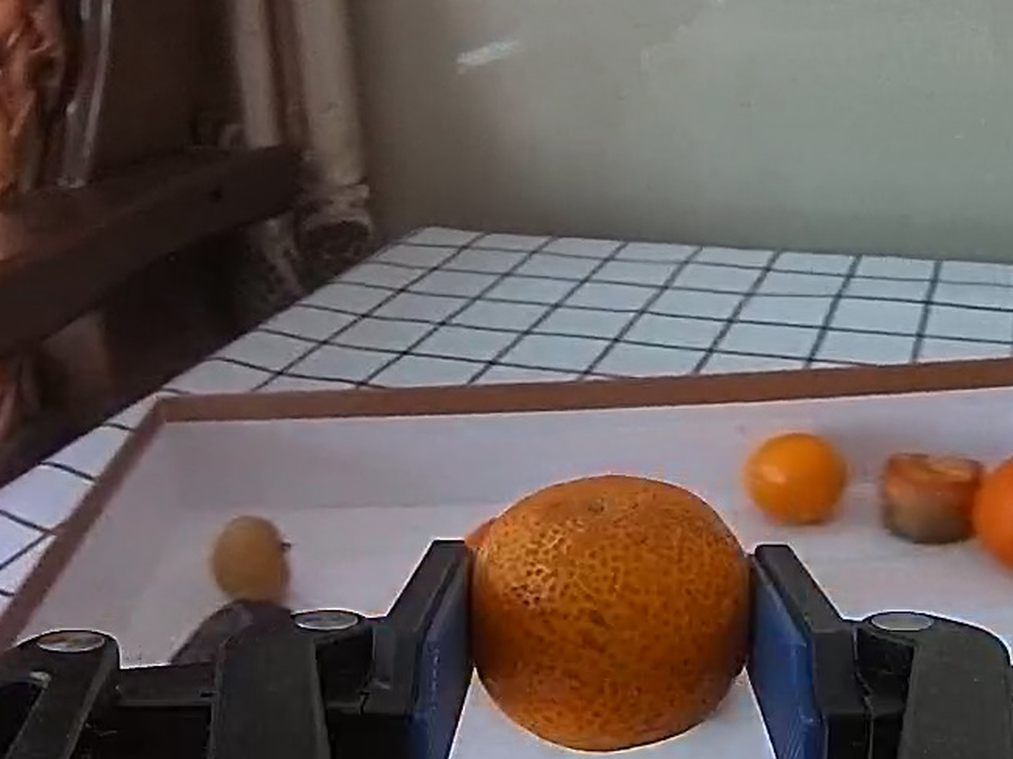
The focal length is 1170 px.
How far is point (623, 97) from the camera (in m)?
0.733
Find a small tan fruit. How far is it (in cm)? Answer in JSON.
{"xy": [247, 553], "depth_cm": 34.2}
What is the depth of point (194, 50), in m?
0.704
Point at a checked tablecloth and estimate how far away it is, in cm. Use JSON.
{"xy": [925, 306], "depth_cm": 58.3}
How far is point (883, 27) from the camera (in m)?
0.662
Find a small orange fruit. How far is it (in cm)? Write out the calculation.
Pixel: (794, 474)
Edge pixels: (741, 479), (849, 479)
Size in the image = 849 - 741 = 108 px
Actual size ≈ 3.6 cm
Distance from the camera = focal length × actual size / size in the image = 1170 × 3.6 / 108 = 39.0 cm
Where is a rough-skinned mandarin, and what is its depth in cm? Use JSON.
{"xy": [605, 609], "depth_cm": 12.8}
